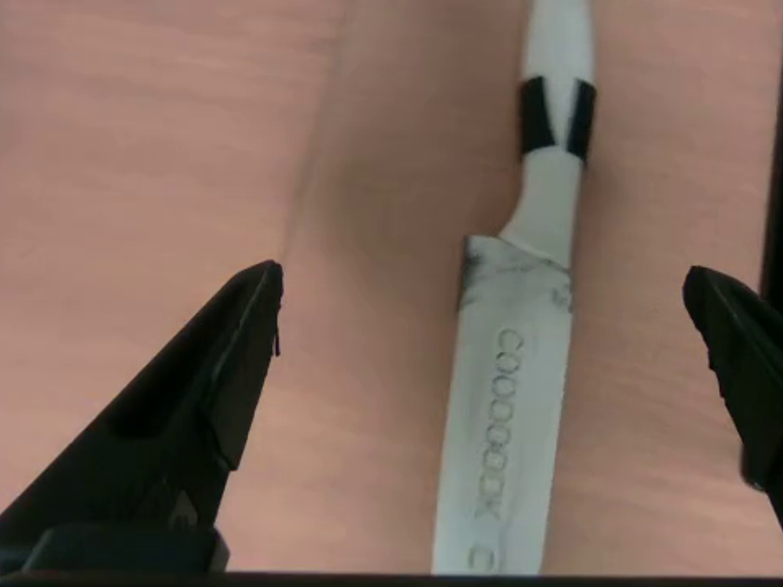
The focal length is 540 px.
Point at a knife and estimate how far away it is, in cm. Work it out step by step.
Pixel: (516, 424)
Opposite edges: (462, 281), (571, 293)
Apparent span = √((571 − 462)² + (293 − 281)²) = 110 px
Actual span ≈ 4.5 cm
Depth = focal length × actual span / apparent span = 540 × 4.5 / 110 = 22.1 cm
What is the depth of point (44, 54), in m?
0.25
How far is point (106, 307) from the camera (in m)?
0.23
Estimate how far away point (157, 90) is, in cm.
24.9
